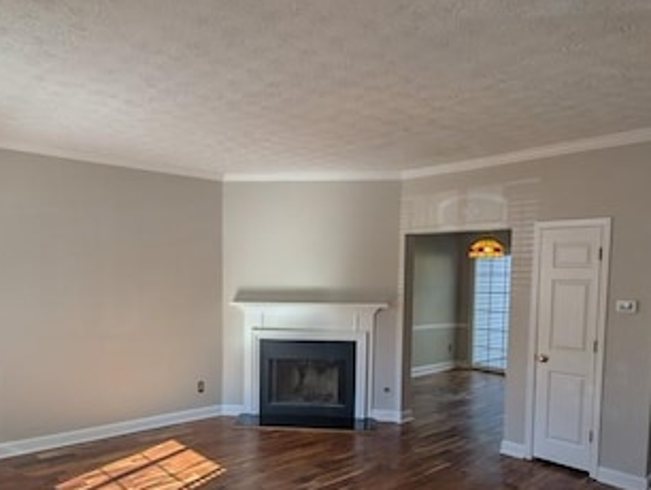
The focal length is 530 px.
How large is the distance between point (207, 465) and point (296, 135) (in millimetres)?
2778

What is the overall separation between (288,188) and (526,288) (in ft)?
8.48

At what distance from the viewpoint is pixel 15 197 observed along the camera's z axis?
4.31 m

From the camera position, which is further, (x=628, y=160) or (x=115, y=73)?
(x=628, y=160)

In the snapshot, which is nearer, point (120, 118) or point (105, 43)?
point (105, 43)

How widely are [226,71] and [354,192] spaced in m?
3.08

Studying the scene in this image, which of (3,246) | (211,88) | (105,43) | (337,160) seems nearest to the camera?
(105,43)

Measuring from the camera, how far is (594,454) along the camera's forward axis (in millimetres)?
4309

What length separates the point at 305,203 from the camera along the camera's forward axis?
5841mm

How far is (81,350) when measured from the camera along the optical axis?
466 centimetres

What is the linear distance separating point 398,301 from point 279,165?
1896 mm

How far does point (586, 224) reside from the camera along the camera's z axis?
4.49 m

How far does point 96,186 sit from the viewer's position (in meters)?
4.83

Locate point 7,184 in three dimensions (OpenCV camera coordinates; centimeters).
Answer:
(-266, -48, 427)

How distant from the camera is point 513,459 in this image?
4703mm

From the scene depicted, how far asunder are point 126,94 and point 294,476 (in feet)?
9.92

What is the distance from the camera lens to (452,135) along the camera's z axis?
4.30 metres

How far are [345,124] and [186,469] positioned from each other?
297cm

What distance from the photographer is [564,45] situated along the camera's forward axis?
8.90 feet

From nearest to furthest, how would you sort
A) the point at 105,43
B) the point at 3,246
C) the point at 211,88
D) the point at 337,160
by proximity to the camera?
1. the point at 105,43
2. the point at 211,88
3. the point at 3,246
4. the point at 337,160

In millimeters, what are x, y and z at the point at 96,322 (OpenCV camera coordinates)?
(-2173, 749, 4765)

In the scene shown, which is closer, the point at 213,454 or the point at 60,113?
the point at 60,113

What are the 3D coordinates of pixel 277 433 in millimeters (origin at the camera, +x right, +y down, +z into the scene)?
(-510, 1914, 5139)
